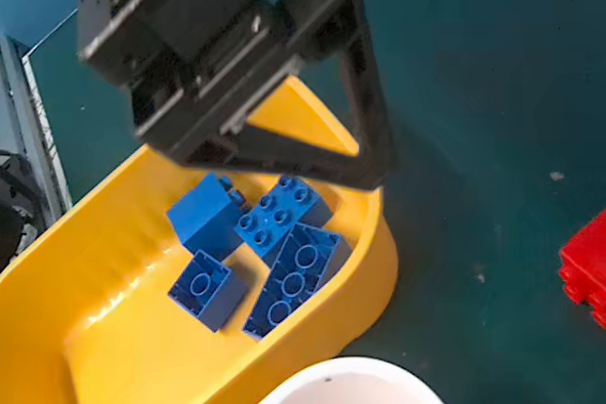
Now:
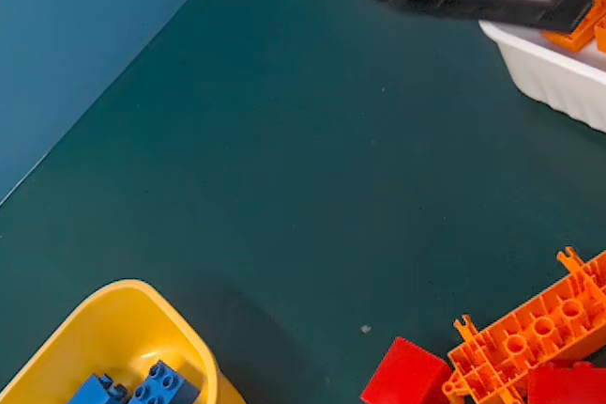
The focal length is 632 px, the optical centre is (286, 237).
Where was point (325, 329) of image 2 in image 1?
[502, 168]
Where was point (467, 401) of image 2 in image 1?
out of view
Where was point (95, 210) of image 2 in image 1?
out of view
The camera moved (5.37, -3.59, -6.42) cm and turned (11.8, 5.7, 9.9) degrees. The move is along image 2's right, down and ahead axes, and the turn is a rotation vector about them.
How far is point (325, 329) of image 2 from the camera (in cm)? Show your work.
Same point in image 1: (502, 168)
Lens distortion: small, but non-square pixels can throw off triangulation
Depth ≈ 41.1 cm
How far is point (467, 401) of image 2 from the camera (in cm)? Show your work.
Same point in image 1: out of view, so can't triangulate
Depth ≈ 34.0 cm
